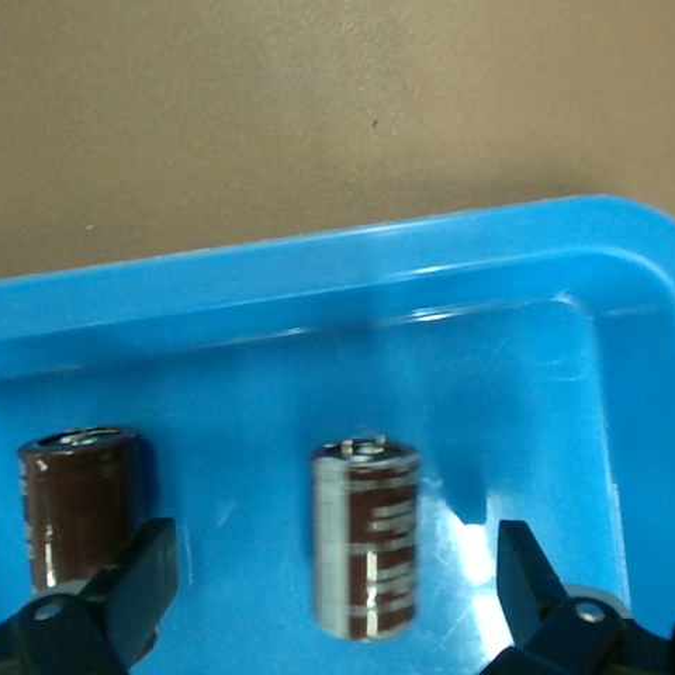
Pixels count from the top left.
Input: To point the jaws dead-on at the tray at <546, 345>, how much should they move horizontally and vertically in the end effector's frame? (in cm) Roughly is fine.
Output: right by 6 and up by 6
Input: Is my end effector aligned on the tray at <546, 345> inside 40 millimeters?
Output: No.
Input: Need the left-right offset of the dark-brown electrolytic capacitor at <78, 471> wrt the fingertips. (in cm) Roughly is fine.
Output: left by 6
